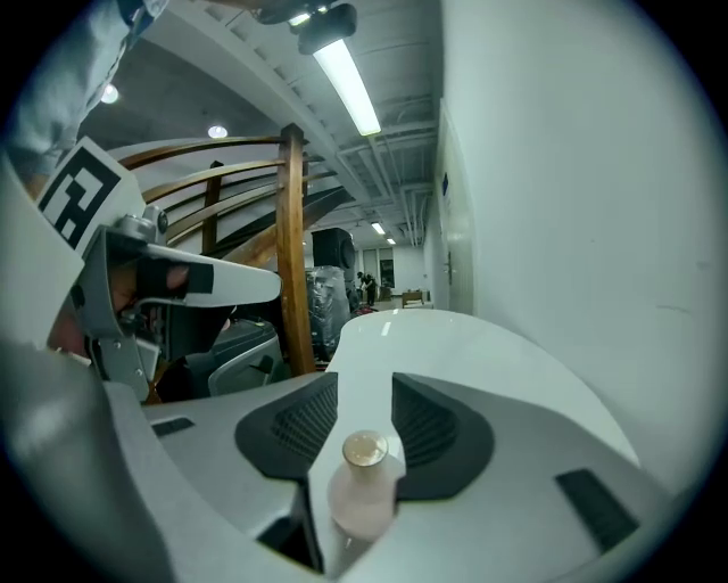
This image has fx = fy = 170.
Input: How far from the camera would you say the spot at pixel 410,174 is?
A: 5.53 m B: 3.31 m C: 1.98 m D: 9.23 m
Output: C
Input: How far from the camera would you say the spot at pixel 272,328 is?
A: 0.89 m B: 0.58 m
Output: A
Input: How far from the camera would you say the spot at pixel 333,308 is?
A: 1.63 m B: 1.03 m
Output: A
Input: How far from the camera would you say the spot at pixel 325,298 is?
A: 1.00 m B: 1.54 m
Output: B
Input: How far from the camera would you say the spot at pixel 404,178 is?
A: 7.17 m B: 2.06 m C: 3.84 m D: 13.38 m
Output: B
Input: How far from the camera would you say the spot at pixel 449,263 is?
A: 1.54 m B: 1.08 m
Output: A
Input: Could you estimate how far the spot at pixel 329,164 is from the camera?
A: 0.98 m B: 0.60 m C: 1.61 m
Output: C
